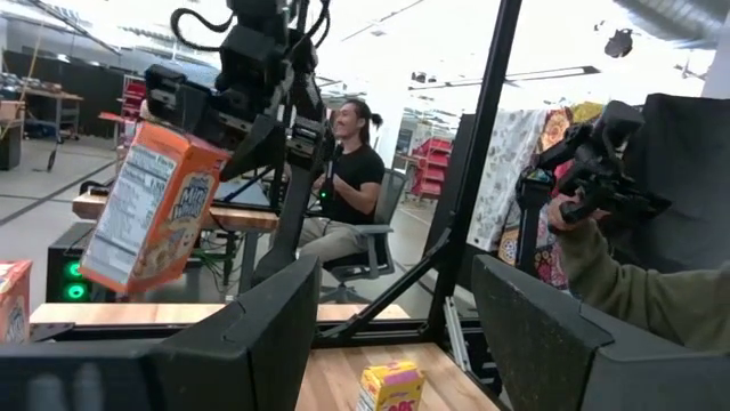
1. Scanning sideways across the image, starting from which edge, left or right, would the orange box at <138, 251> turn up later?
right
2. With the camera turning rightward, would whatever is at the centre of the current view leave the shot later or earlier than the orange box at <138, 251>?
later
